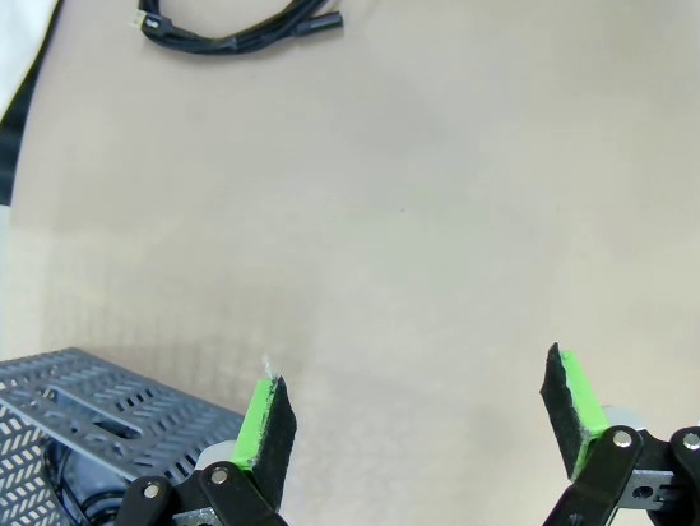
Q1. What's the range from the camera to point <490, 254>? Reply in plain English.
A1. The estimated depth of point <490, 254> from the camera is 0.280 m.

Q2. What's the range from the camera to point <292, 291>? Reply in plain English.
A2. The estimated depth of point <292, 291> from the camera is 0.302 m.

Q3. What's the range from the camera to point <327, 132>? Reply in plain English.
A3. The estimated depth of point <327, 132> from the camera is 0.293 m.

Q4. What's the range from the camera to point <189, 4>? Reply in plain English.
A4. The estimated depth of point <189, 4> from the camera is 0.303 m.

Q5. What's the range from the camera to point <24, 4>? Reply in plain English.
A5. The estimated depth of point <24, 4> from the camera is 0.290 m.

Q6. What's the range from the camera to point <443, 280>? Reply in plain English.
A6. The estimated depth of point <443, 280> from the camera is 0.286 m.

